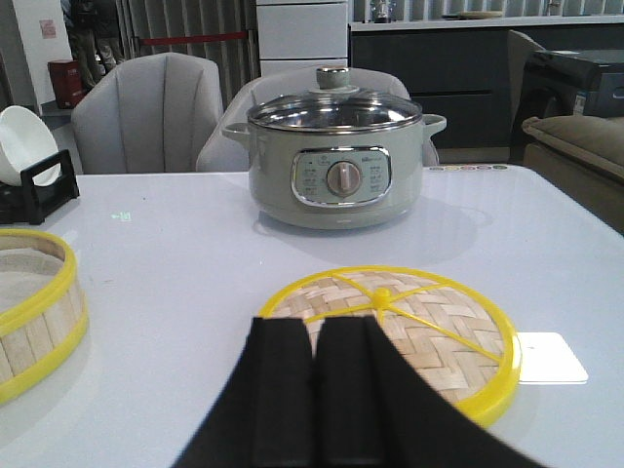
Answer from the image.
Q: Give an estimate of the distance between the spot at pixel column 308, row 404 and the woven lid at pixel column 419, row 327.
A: 31.3 centimeters
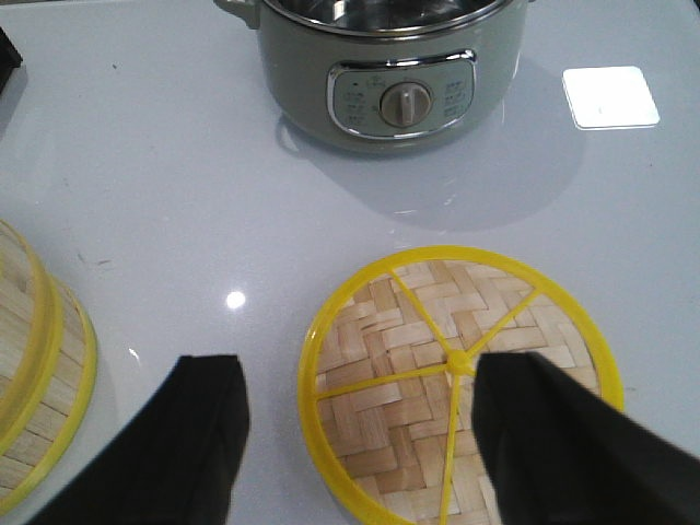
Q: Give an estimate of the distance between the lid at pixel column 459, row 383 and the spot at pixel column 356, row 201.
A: 20.1 centimeters
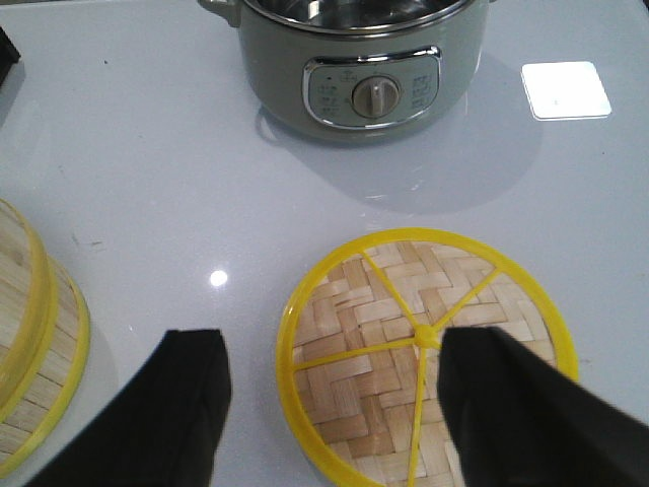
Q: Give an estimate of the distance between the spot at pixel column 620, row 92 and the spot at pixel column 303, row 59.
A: 35.2 centimeters
